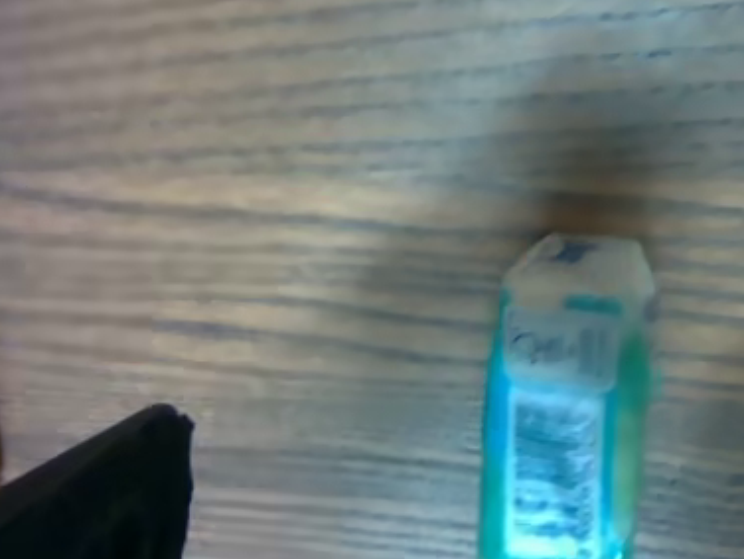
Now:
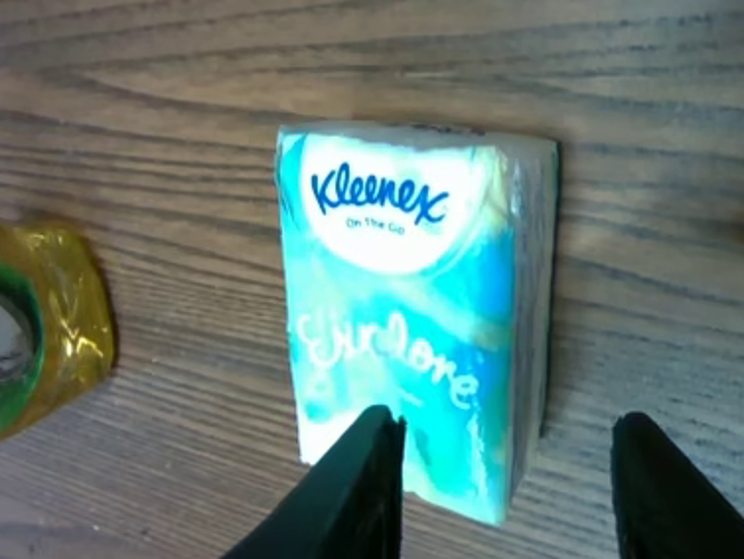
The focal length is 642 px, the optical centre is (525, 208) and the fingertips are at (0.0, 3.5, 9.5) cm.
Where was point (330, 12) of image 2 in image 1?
[293, 117]
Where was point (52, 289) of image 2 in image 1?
out of view
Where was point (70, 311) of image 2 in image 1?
out of view
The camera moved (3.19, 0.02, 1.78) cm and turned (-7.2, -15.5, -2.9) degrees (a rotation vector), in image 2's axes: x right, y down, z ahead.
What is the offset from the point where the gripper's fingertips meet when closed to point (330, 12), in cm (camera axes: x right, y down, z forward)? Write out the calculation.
Same point in image 1: (293, 117)
Lens distortion: small
Corrected for the turn = (293, 117) rotated by (7.2, 15.5, 2.9) degrees = (479, 33)
Shift in x = 479 - 330 = 149 px
Pixels from centre = 479 - 525 = -46 px
Depth = (focal length * move right - pixels from centre * move ahead) / shift = (642 * 3.19 - (-46) * 1.78) / 149 = (2047.98 - (-81.88)) / 149 = 2129.86 / 149 = 14.3 cm
Right of the camera = (x - centre x) * depth / focal length = (330 - 525) * 14.3 / 642 = -4.3 cm
Down from the camera = (y - centre y) * depth / focal length = (12 - 208) * 14.3 / 642 = -4.4 cm
Offset = (right, down, depth) - fingertips = (-4.3, -4.4, 14.3) - (0.0, 3.5, 9.5) = (-4.3, -7.9, 4.8) cm
Would closing now pinch that exact spot? no
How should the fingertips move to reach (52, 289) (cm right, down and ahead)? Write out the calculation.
Same point in image 1: out of view, so can't triangulate
Depth: about 18.2 cm
Right of the camera: about -13.6 cm
Down from the camera: about 2.3 cm
Offset = (right, down, depth) - fingertips = (-13.6, 2.3, 18.2) - (0.0, 3.5, 9.5) = (-13.6, -1.2, 8.7) cm
Would closing now pinch that exact spot? no
